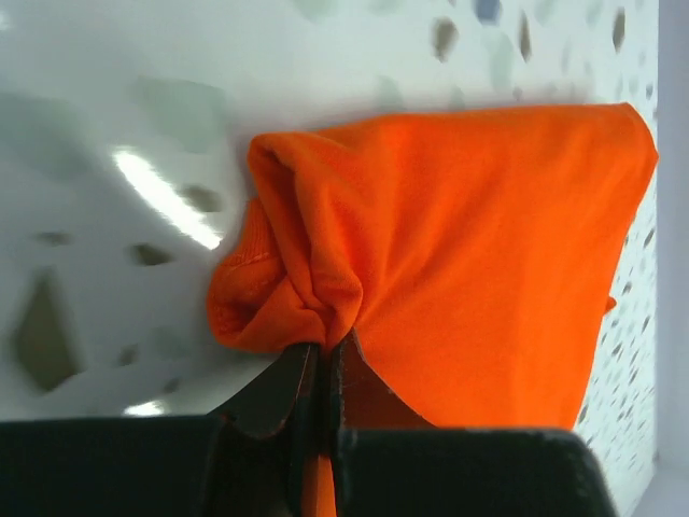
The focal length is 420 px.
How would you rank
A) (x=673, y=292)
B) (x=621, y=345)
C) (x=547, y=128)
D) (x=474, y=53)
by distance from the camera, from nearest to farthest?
(x=474, y=53) < (x=547, y=128) < (x=621, y=345) < (x=673, y=292)

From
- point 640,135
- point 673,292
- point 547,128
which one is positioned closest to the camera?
point 547,128

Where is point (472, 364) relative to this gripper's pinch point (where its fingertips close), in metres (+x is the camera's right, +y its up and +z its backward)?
(0.063, -0.022, -0.042)

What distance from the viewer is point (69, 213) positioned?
0.096 metres

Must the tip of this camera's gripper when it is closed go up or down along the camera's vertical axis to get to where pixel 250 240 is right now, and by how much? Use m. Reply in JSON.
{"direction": "up", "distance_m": 0.031}

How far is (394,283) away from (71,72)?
0.354ft

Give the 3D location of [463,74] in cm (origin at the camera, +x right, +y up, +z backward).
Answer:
(4.3, 7.2, -16.1)

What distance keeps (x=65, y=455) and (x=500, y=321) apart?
0.618 feet

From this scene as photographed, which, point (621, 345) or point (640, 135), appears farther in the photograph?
point (621, 345)

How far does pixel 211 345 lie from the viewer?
0.129 m

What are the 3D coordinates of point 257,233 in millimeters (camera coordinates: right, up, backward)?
(-27, 8, -123)

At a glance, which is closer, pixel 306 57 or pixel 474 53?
pixel 306 57

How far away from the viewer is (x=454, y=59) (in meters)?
0.156

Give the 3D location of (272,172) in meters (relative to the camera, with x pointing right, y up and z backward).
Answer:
(-0.022, 0.025, -0.120)

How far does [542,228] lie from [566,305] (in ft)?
0.223

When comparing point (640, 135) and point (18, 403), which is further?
point (640, 135)

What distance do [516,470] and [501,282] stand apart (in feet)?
0.552

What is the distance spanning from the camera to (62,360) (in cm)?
10.4

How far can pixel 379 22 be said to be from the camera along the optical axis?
5.16 inches

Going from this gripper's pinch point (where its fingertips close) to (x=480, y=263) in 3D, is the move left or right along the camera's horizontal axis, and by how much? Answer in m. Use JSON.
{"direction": "right", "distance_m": 0.063}

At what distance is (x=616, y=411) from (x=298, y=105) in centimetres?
53.2

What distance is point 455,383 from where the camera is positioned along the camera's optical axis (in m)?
0.186

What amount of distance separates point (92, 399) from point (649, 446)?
2.826 feet

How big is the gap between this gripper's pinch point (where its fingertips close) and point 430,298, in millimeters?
42

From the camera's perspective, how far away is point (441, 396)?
18.2 cm

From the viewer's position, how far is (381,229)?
13.6 cm

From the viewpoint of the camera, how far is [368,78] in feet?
0.443
